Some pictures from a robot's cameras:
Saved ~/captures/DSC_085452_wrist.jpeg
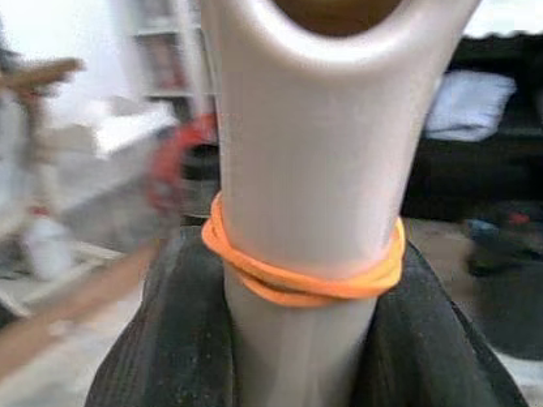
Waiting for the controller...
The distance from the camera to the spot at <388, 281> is 6 cm.
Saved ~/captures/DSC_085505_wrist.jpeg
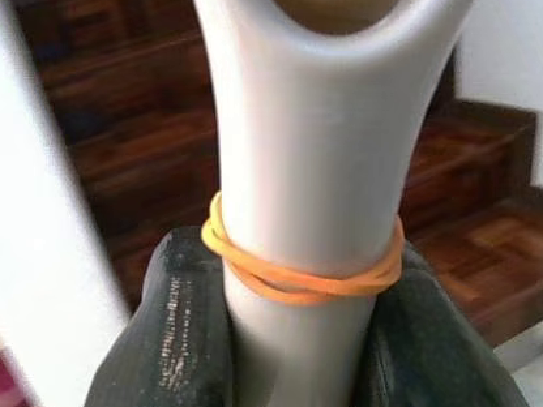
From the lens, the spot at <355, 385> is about 8 cm away.
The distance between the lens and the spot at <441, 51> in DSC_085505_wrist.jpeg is 7 cm.
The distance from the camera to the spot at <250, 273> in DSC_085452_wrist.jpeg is 6 cm.
